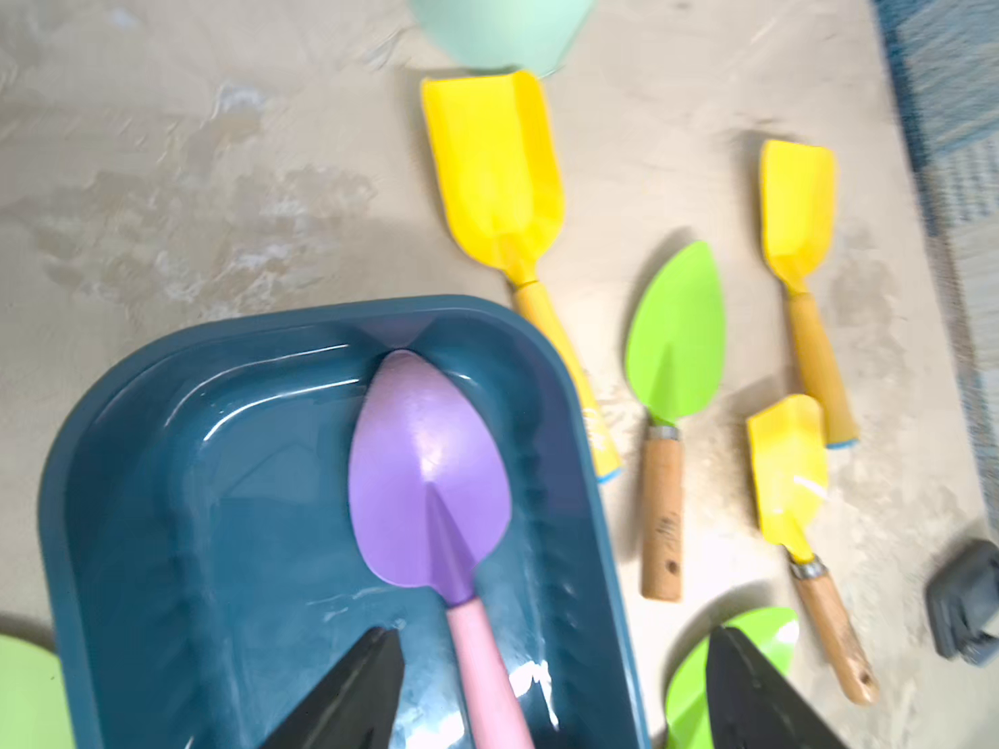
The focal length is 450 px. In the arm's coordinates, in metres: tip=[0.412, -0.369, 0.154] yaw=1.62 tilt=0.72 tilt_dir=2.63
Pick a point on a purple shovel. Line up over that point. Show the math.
Purple shovel: pixel (428, 475)
Going straight down, the gripper lands at: (440, 542)
Error right in the image ≈ -0.008 m
Error up in the image ≈ 0.029 m
Image right, in the arm's axes = (cos(yaw), sin(yaw)) = (cos(1.62), sin(1.62)) = (-0.049, 0.999)
Image up, in the arm's axes = (-sin(yaw), cos(yaw)) = (-0.999, -0.049)
Move = error right × image right + error up × image up = -0.008 × (-0.049, 0.999) + 0.029 × (-0.999, -0.049) = (-0.029, -0.009) m
Goal = tip + move = (0.412, -0.369) + (-0.029, -0.009) = (0.383, -0.378) m
Length of the move = √((-0.029)² + (-0.009)²) = 0.030 m
Lined up to begin with (within 0.02 m)? 0.030 ≥ 0.02, so no
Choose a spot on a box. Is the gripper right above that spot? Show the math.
Box: pixel (113, 448)
Going straight down, the gripper lands at: (440, 542)
Error right in the image ≈ -0.105 m
Error up in the image ≈ 0.040 m
Image right, in the arm's axes = (cos(yaw), sin(yaw)) = (cos(1.62), sin(1.62)) = (-0.049, 0.999)
Image up, in the arm's axes = (-sin(yaw), cos(yaw)) = (-0.999, -0.049)
Move = error right × image right + error up × image up = -0.105 × (-0.049, 0.999) + 0.040 × (-0.999, -0.049) = (-0.035, -0.107) m
Goal = tip + move = (0.412, -0.369) + (-0.035, -0.107) = (0.377, -0.476) m
Length of the move = √((-0.035)² + (-0.107)²) = 0.113 m
Lined up (within 0.02 m)? 0.113 ≥ 0.02, so no
